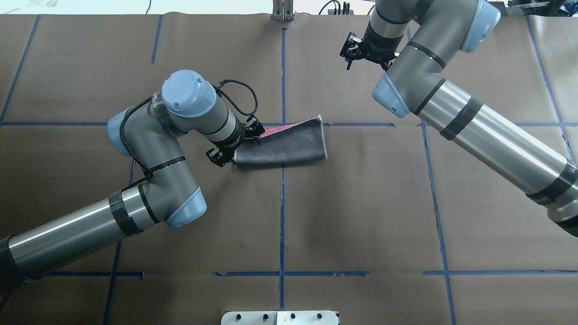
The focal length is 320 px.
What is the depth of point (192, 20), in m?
1.025
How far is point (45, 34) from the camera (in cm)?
100.2
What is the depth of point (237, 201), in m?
0.817
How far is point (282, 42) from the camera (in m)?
0.996
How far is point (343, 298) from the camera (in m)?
0.737
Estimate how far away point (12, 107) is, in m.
0.901
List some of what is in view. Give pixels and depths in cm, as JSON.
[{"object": "white pedestal column", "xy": [278, 317], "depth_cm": 68.8}, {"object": "aluminium frame post", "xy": [282, 10], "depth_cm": 99.2}]
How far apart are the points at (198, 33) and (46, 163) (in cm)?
57.4
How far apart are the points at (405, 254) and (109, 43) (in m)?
1.060
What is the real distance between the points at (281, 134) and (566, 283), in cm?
78.7
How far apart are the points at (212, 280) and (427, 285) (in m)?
0.513
